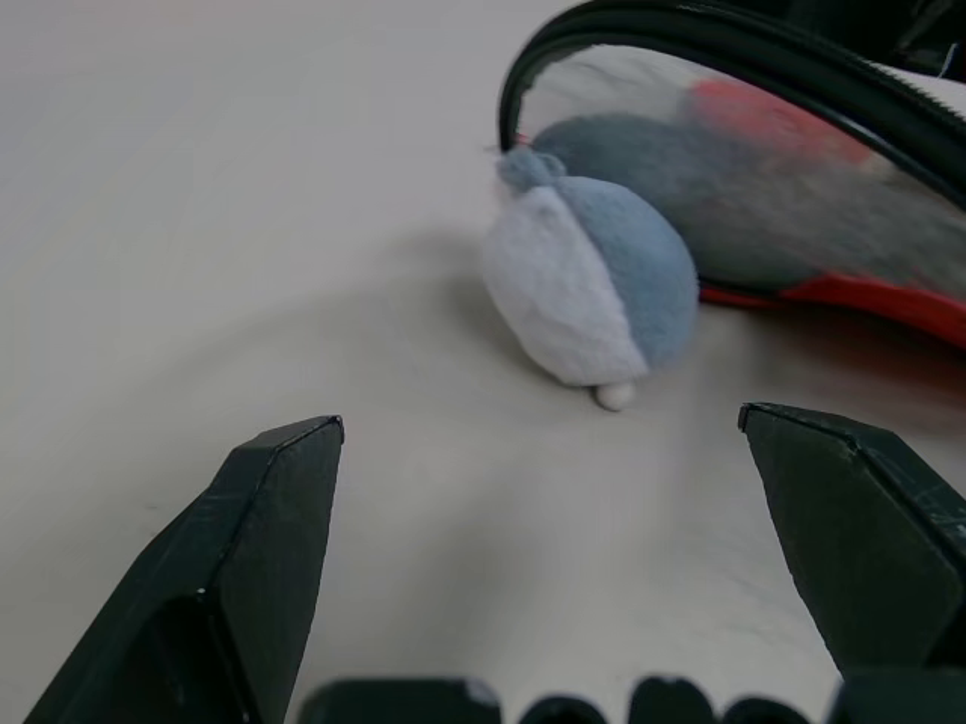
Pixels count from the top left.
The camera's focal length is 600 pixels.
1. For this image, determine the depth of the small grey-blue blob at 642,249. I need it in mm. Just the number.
159
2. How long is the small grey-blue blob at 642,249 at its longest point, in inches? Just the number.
2.0
